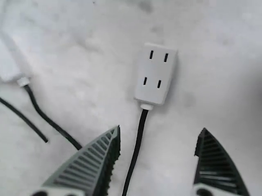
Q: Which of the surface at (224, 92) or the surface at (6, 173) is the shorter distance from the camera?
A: the surface at (224, 92)
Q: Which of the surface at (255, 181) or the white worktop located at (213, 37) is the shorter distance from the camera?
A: the white worktop located at (213, 37)
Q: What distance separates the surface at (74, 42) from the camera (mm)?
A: 162 mm
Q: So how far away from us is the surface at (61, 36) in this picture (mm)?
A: 162 mm
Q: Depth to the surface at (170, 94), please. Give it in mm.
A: 163 mm
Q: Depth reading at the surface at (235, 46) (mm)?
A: 148 mm
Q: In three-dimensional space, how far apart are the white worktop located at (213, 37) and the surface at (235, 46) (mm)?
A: 19 mm
